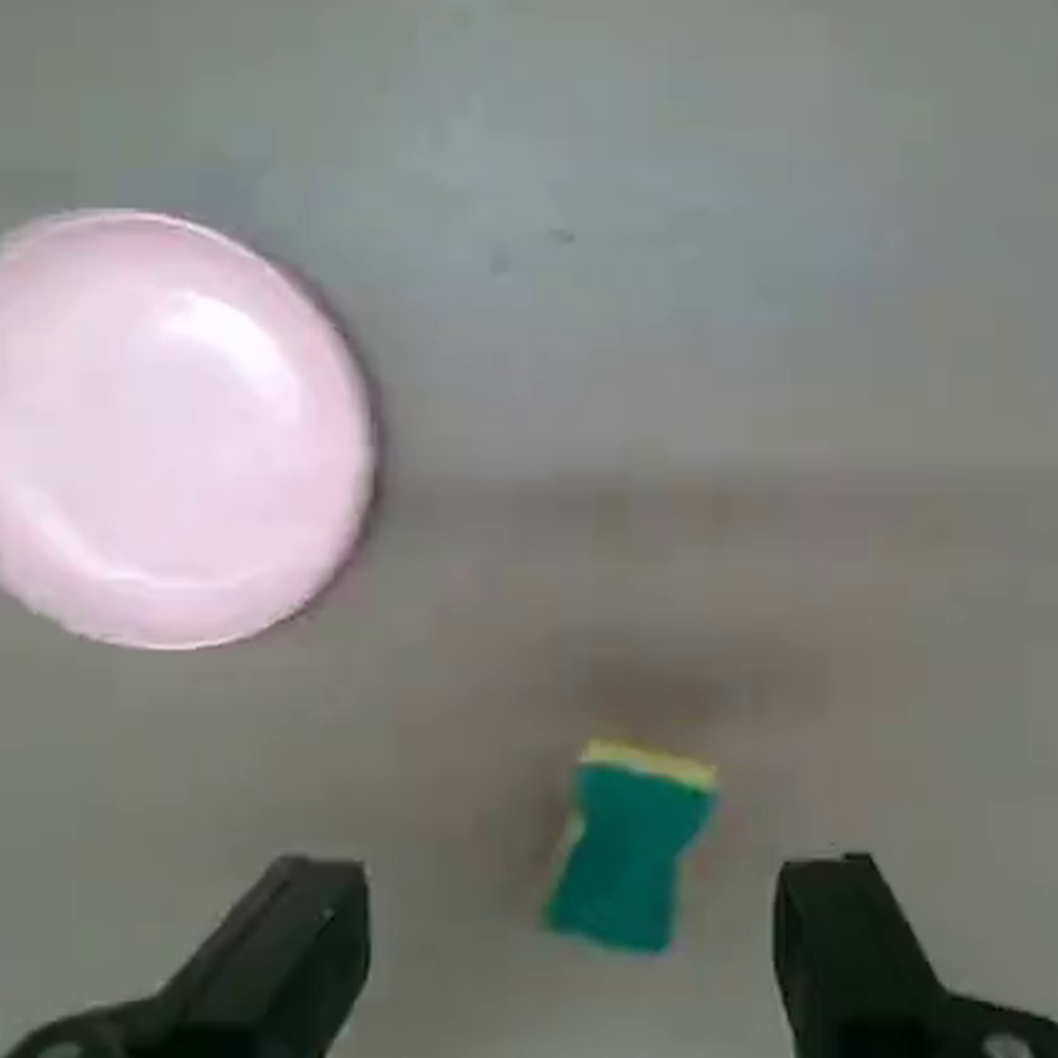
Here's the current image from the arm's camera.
1. Centered and lined up on top of the sponge, would the pink plate @ (144, 429) extend past both ends of it?
Yes.
2. If you moved each item into the custom-cut foam slot meant for the other, which would refuse to go in, the pink plate @ (144, 429) or the sponge?
The pink plate.
